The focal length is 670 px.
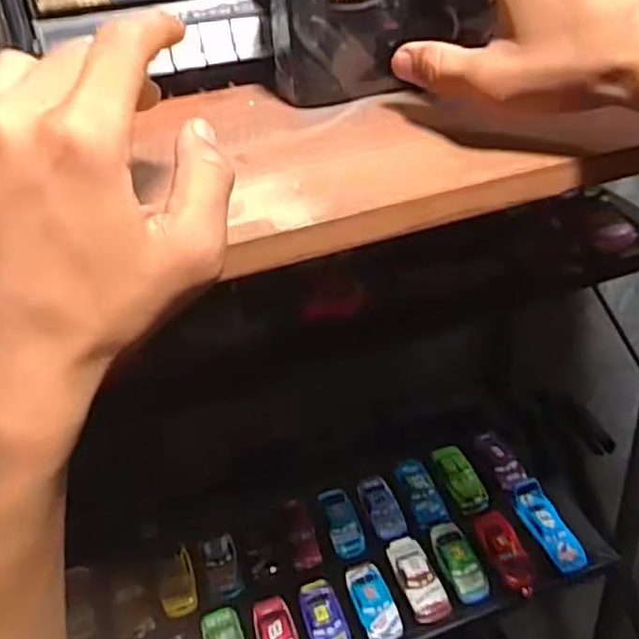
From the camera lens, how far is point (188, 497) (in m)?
0.826

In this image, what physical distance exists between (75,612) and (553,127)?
0.603 meters

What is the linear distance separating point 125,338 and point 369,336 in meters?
0.610

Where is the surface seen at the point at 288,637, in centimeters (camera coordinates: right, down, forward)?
(-2.8, 28.6, 60.5)

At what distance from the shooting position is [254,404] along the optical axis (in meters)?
0.856

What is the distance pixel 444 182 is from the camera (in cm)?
26.7

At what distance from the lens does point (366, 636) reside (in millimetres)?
610

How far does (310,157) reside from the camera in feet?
0.982

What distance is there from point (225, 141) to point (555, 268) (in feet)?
1.811

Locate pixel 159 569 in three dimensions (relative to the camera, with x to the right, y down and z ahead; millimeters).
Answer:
(-191, 297, 800)

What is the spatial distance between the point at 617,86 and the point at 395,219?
0.310 ft

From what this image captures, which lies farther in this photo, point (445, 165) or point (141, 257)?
point (445, 165)

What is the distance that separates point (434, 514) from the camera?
0.707 m

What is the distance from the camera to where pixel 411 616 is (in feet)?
2.044

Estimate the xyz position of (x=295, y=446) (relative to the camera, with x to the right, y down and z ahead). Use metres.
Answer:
(-0.030, 0.162, 0.855)

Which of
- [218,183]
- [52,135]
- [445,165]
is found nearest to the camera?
[52,135]

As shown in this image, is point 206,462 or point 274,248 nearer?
point 274,248

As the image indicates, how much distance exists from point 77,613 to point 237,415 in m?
0.292

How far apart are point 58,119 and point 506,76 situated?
16.8 cm

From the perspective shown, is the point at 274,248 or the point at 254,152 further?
the point at 254,152

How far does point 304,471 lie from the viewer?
84.8 centimetres

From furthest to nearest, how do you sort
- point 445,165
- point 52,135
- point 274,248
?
point 445,165, point 274,248, point 52,135

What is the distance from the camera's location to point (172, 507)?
2.683 feet
